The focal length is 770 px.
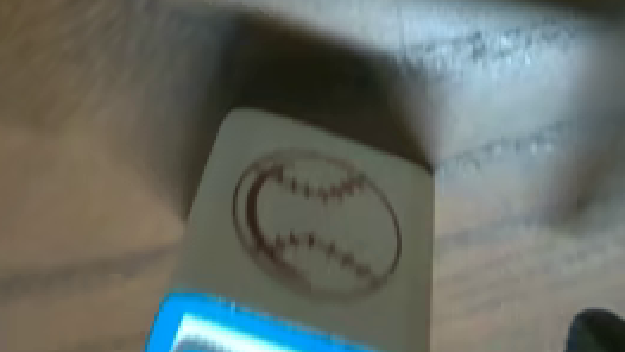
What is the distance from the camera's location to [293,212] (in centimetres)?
9.1

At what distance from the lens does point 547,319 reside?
12.4 centimetres

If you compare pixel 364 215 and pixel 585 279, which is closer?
pixel 364 215

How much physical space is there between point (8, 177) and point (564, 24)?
8.5 cm

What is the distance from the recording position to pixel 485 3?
8.6cm

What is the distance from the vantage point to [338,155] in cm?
9.8

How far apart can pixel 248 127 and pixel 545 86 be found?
3.6 centimetres

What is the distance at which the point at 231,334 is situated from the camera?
0.08 m

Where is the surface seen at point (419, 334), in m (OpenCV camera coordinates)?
(0.011, 0.017, 0.087)

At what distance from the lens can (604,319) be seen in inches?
4.13

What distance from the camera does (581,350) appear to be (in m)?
0.09

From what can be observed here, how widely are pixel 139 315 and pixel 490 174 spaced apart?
0.232 feet

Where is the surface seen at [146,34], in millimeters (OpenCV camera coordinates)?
(-21, -18, 97)

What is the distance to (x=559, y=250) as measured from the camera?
113 mm

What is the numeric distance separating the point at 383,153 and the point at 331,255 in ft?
0.06

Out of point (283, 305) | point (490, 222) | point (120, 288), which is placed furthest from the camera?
point (120, 288)

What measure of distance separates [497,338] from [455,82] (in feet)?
0.17

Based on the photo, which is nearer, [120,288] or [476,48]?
[476,48]

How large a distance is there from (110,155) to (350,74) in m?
0.04

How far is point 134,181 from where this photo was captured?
0.382 ft

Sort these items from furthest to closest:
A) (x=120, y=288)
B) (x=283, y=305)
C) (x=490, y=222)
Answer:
(x=120, y=288), (x=490, y=222), (x=283, y=305)

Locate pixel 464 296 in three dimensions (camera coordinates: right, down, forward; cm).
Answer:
(2.3, 1.8, 12.3)
